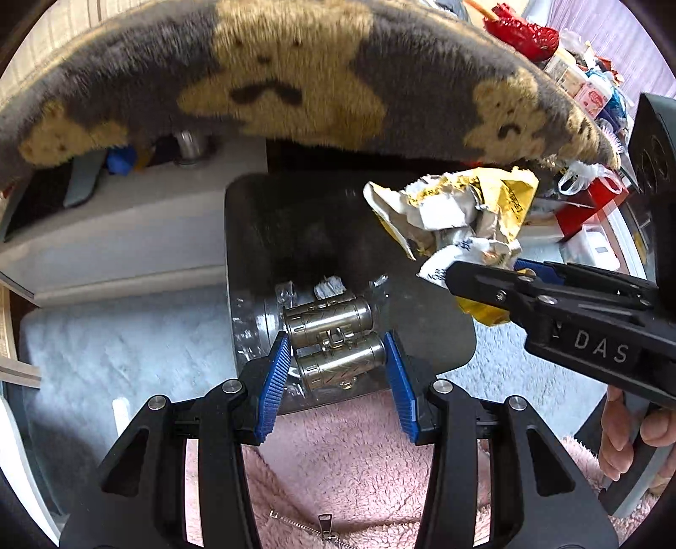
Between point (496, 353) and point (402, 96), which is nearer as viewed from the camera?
point (402, 96)

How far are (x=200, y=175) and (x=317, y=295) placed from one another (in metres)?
0.158

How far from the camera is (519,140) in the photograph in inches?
7.02

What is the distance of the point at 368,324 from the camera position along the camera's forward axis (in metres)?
0.117

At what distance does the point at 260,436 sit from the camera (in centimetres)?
6.0

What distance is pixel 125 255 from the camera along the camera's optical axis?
0.258m

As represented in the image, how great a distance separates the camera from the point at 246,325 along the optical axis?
0.164 m

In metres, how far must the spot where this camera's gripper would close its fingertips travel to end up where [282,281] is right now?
0.074

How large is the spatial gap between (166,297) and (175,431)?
396 millimetres

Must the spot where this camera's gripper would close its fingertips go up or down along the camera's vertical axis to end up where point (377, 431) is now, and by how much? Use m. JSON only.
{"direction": "down", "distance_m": 0.119}

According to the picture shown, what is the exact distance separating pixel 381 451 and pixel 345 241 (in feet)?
0.639

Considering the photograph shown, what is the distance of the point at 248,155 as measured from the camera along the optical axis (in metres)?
0.228

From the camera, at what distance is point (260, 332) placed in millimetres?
166

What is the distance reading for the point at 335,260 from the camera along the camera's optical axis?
20.4 centimetres

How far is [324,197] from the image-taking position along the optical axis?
21.6cm

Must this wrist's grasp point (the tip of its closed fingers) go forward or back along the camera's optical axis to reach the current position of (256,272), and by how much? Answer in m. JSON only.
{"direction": "forward", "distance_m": 0.050}

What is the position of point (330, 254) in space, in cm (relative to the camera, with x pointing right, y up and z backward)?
(-0.7, 1.3, -20.4)

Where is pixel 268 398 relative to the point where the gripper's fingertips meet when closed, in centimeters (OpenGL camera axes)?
(-2.3, -0.6, 5.5)

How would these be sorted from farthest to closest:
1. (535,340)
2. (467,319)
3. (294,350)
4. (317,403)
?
(467,319), (317,403), (294,350), (535,340)

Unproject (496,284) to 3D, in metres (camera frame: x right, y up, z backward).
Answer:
(0.069, -0.006, -0.099)

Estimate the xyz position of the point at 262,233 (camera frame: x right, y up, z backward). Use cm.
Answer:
(-5.9, 2.9, -19.2)

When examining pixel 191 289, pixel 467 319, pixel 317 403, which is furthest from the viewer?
pixel 191 289

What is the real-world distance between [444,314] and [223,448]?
0.651 ft

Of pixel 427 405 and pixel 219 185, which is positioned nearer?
pixel 427 405

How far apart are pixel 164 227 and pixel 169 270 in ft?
0.429

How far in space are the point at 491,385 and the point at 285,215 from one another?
493 mm

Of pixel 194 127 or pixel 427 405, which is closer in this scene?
pixel 427 405
